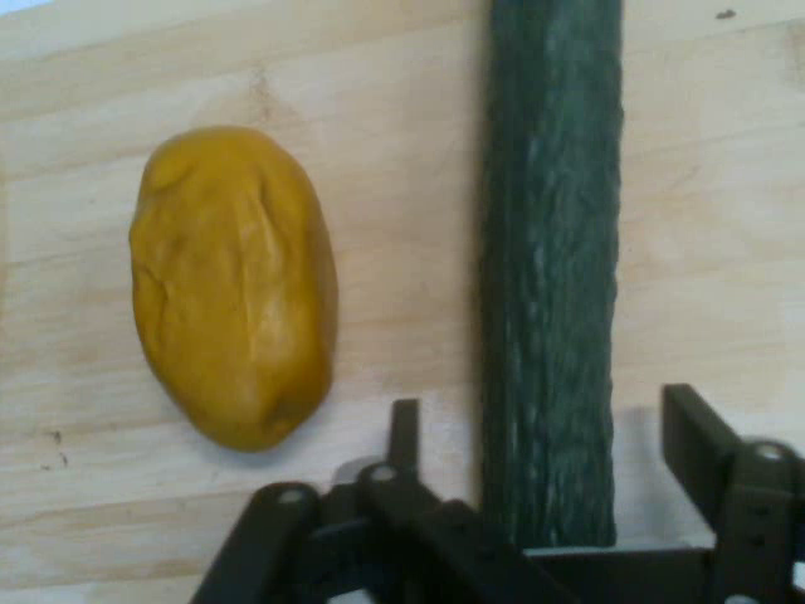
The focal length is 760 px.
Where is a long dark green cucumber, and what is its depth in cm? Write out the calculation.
Location: (555, 116)
Edge pixels: (480, 272), (614, 274)
Span in pixels = √((614 − 480)² + (274 − 272)²) = 134 px
True span ≈ 3.5 cm
Depth = focal length × true span ÷ span in pixels = 760 × 3.5 ÷ 134 = 19.9 cm
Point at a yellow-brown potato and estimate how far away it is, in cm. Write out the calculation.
Location: (235, 290)
Edge pixels: (225, 127), (244, 450)
Span in pixels = √((244 − 225)² + (450 − 127)²) = 324 px
True span ≈ 9.0 cm
Depth = focal length × true span ÷ span in pixels = 760 × 9.0 ÷ 324 = 21.1 cm
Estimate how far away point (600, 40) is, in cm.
20.1
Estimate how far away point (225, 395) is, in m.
0.195
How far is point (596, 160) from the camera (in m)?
0.198
